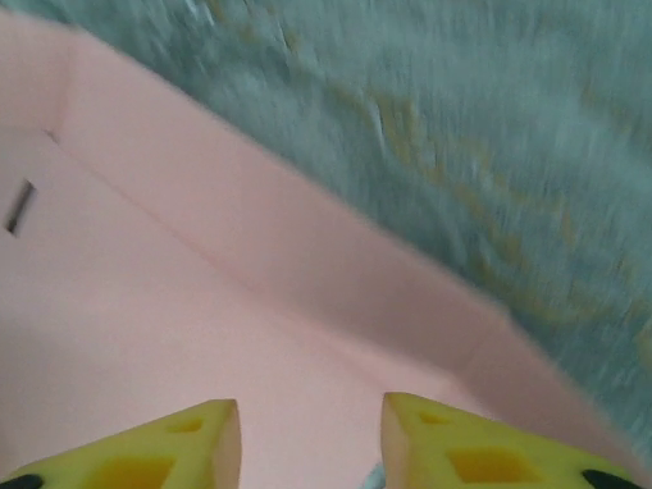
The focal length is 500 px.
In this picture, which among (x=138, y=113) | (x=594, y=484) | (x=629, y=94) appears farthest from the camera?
(x=138, y=113)

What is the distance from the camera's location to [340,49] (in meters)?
0.147

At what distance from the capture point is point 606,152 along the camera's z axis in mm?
131

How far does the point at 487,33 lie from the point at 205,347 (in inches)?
4.86

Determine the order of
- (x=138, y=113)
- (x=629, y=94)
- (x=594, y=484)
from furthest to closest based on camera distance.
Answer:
(x=138, y=113) > (x=629, y=94) > (x=594, y=484)

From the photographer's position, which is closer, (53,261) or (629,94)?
(629,94)

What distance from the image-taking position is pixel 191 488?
6.2 cm

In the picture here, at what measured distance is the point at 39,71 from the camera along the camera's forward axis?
153 millimetres

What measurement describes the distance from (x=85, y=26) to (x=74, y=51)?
20mm

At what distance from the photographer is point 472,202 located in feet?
0.454

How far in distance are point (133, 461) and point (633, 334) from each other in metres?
0.121

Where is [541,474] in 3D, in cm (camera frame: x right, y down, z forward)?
(2.7, 2.9, 6.5)

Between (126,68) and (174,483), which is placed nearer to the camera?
(174,483)

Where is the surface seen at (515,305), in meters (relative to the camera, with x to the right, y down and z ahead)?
(0.051, 0.016, 0.136)

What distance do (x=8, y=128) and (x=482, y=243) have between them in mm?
167

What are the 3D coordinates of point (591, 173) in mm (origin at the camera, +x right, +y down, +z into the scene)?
(69, -19, 132)

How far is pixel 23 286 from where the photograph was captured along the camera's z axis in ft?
0.567

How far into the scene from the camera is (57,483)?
0.206 feet

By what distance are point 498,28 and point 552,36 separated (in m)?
0.014

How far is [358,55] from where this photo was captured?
14.6cm

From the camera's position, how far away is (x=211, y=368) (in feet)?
0.509

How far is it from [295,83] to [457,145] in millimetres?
52
